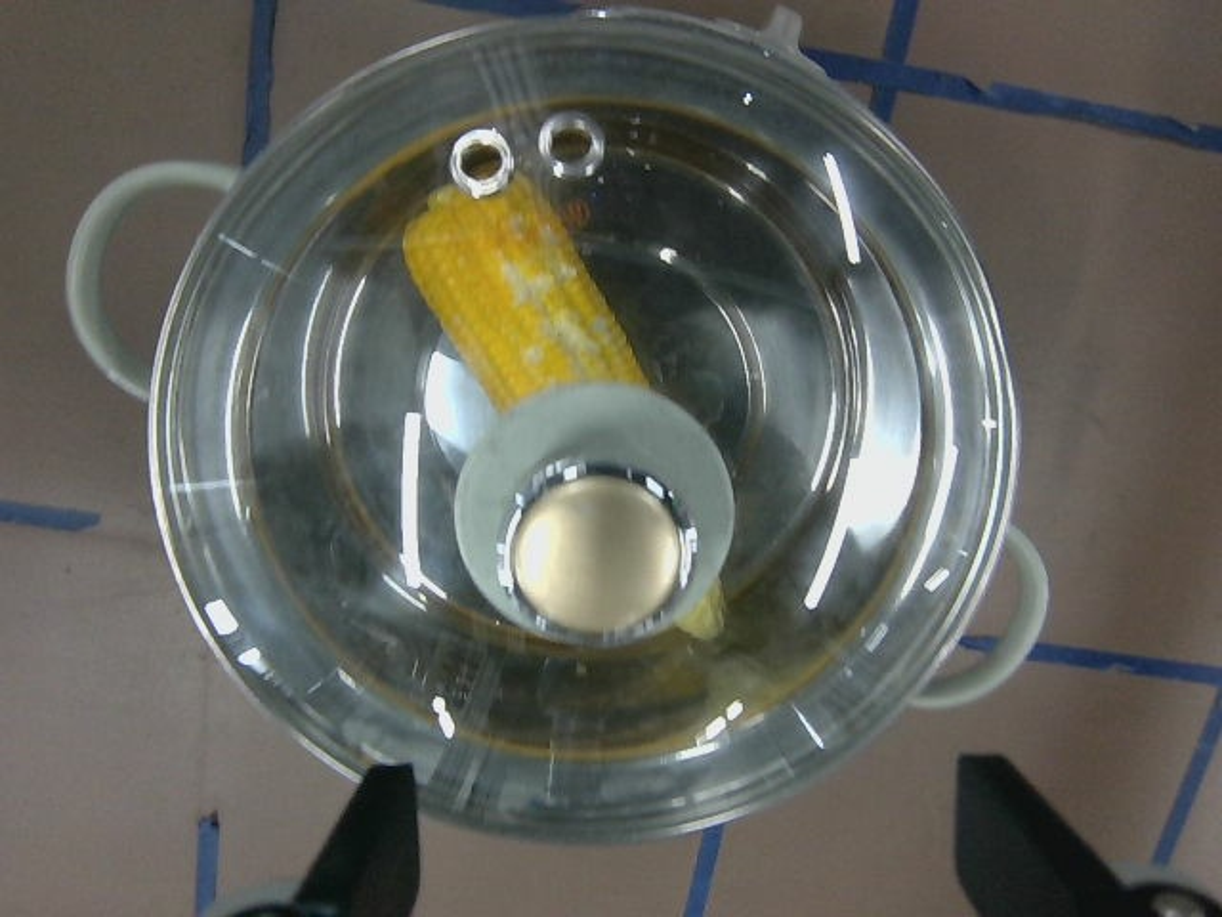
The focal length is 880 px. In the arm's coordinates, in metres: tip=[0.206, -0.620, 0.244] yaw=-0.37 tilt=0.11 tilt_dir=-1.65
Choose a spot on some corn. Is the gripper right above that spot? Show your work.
Corn: at (503, 277)
Going straight down, the gripper lands at: (627, 486)
Offset right in the picture ≈ -0.042 m
Offset up in the picture ≈ 0.091 m
Picture right, in the arm's axes = (cos(yaw), sin(yaw)) = (cos(-0.37), sin(-0.37)) = (0.932, -0.362)
Picture up, in the arm's axes = (-sin(yaw), cos(yaw)) = (0.362, 0.932)
Move = offset right * picture right + offset up * picture up = -0.042 * (0.932, -0.362) + 0.091 * (0.362, 0.932) = (-0.006, 0.100) m
Target = tip + move = (0.206, -0.620) + (-0.006, 0.100) = (0.200, -0.520) m
Length of the move = sqrt((-0.006)^2 + 0.100^2) = 0.100 m
Lined up (within 0.02 m)? 0.100 >= 0.02, so no
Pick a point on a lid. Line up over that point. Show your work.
Lid: at (621, 230)
Going straight down, the gripper lands at: (627, 486)
Offset right in the picture ≈ -0.002 m
Offset up in the picture ≈ 0.108 m
Picture right, in the arm's axes = (cos(yaw), sin(yaw)) = (cos(-0.37), sin(-0.37)) = (0.932, -0.362)
Picture up, in the arm's axes = (-sin(yaw), cos(yaw)) = (0.362, 0.932)
Move = offset right * picture right + offset up * picture up = -0.002 * (0.932, -0.362) + 0.108 * (0.362, 0.932) = (0.037, 0.101) m
Target = tip + move = (0.206, -0.620) + (0.037, 0.101) = (0.243, -0.519) m
Length of the move = sqrt(0.037^2 + 0.101^2) = 0.108 m
Lined up to begin with (within 0.02 m)? 0.108 >= 0.02, so no
